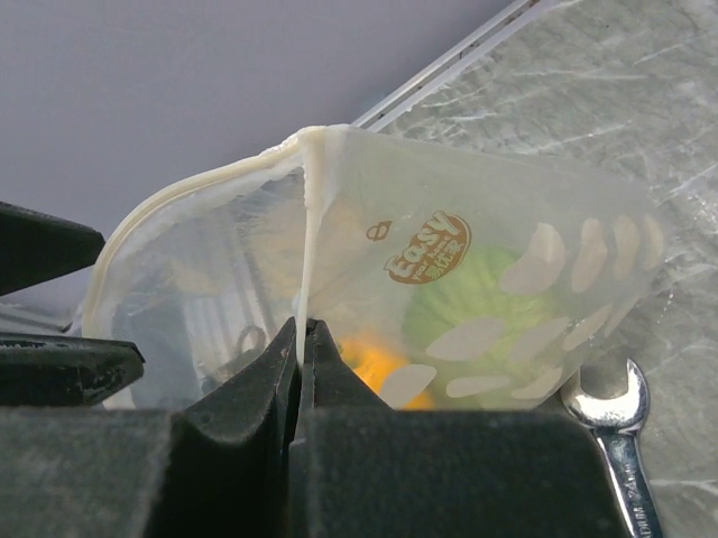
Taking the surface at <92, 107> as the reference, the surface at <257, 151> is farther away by 10.9 centimeters.
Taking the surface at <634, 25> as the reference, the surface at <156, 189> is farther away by 12.3 centimeters.
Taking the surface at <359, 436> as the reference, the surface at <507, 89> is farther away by 37.3 centimeters.
